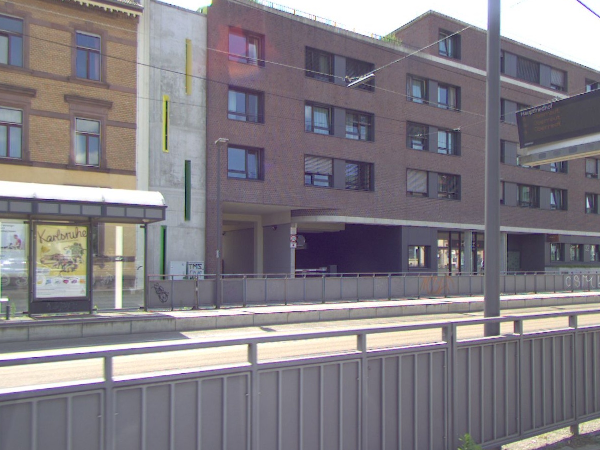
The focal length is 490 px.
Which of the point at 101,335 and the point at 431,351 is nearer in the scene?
the point at 431,351

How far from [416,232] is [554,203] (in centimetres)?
1575

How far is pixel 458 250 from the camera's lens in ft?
121

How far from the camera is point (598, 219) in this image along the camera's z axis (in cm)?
3735

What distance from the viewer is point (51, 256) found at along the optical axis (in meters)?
11.9

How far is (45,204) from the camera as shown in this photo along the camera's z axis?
10426 millimetres

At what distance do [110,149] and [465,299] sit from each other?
1624cm

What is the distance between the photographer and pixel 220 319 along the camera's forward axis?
39.0ft

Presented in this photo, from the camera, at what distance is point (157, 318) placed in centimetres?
1106

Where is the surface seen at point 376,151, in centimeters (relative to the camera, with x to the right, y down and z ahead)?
(460, -427, 3023)

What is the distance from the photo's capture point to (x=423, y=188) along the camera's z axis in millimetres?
32452

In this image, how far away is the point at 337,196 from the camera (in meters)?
28.5

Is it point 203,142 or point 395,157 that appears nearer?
point 203,142

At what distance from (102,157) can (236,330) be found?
1401 cm

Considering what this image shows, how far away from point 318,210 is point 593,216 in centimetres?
2809

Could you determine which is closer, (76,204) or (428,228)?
(76,204)

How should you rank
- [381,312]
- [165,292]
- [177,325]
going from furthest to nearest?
[381,312] → [165,292] → [177,325]

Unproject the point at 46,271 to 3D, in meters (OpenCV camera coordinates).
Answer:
(-6.18, 1.09, 11.88)

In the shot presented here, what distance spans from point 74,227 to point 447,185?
1043 inches

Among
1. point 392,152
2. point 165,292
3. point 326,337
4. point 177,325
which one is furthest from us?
point 392,152

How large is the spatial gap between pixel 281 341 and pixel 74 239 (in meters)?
6.16

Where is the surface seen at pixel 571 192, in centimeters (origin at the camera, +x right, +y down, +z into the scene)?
(2221, -250, 4090)

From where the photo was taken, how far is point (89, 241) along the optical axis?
1244 cm
